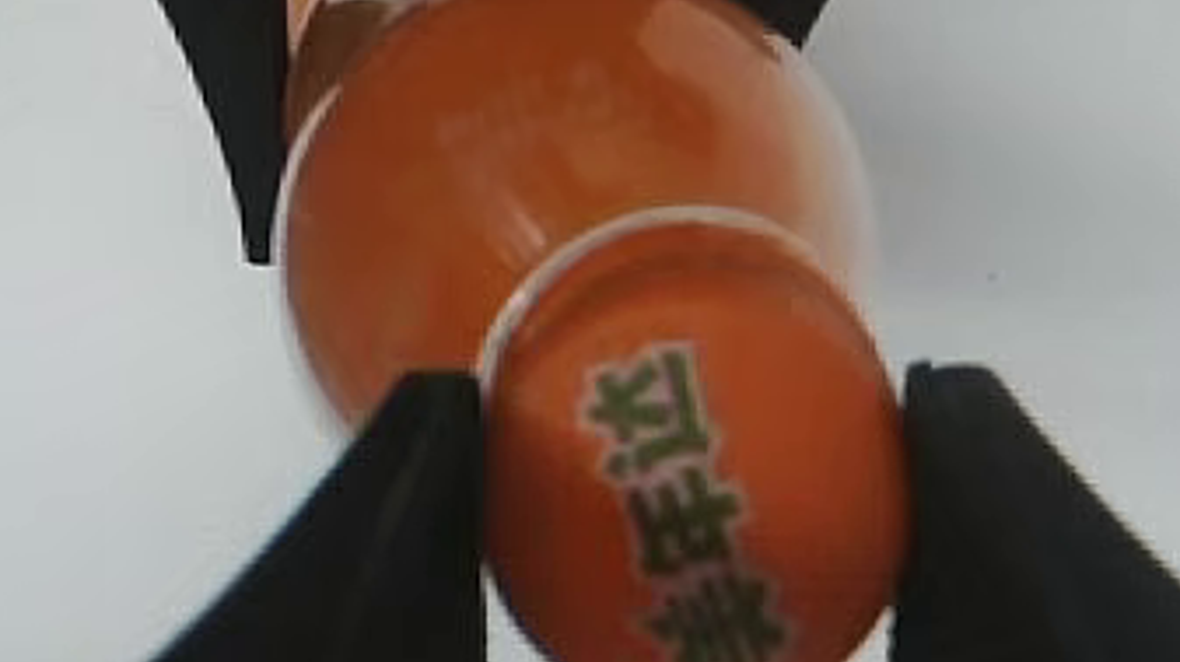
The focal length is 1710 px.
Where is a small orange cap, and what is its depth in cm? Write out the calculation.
Position in the image: (695, 422)
Edges: (488, 467), (901, 467)
Size in the image = 901 - 488 = 413 px
True size ≈ 2.7 cm
Depth = focal length × true size / size in the image = 1710 × 2.7 / 413 = 11.2 cm
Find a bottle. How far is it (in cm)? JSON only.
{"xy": [572, 187], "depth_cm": 13.2}
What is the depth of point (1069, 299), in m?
0.386
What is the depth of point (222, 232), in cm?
34.2
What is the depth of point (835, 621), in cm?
10.7
